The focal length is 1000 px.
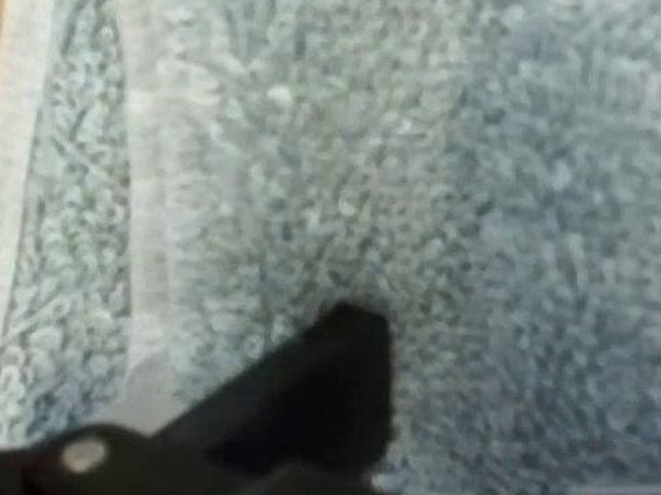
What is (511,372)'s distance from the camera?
0.148 meters

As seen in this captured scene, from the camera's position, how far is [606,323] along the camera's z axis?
5.58 inches

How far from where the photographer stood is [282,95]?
0.138 m

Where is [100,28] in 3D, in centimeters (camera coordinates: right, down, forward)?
(-3.1, -3.0, 13.8)

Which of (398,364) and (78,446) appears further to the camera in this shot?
(398,364)

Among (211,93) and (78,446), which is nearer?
(78,446)

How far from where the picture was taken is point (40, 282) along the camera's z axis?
0.487 ft

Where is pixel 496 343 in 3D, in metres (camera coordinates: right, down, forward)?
(0.024, 0.014, 0.147)

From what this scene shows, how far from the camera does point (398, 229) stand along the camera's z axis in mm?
144

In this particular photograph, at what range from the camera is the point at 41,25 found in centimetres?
13.8

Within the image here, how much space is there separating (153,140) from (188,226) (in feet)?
0.043

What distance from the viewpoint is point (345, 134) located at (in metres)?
0.140

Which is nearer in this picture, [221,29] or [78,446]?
[78,446]

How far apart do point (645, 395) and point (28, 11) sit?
102 mm

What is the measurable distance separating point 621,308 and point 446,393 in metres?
0.029

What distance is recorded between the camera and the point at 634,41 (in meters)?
0.127

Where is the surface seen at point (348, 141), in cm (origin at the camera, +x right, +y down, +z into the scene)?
(0.3, -1.5, 14.0)

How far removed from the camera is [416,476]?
0.512 ft

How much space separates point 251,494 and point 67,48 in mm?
72

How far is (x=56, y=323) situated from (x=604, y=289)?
0.257ft
